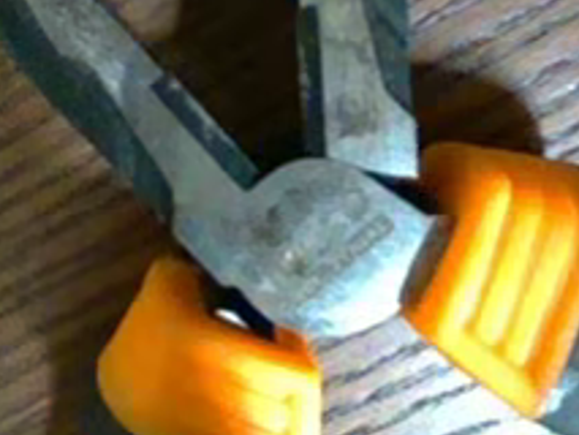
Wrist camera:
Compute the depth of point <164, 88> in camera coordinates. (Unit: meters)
Somewhere near 0.068 meters.
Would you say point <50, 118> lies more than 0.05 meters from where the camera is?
Yep
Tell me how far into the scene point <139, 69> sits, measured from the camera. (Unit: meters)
Its depth is about 0.067 meters.
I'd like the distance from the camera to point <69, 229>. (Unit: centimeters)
8.6 centimeters, roughly.
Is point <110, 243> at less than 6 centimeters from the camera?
Nope
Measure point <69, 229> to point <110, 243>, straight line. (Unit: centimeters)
approx 0.4 centimeters
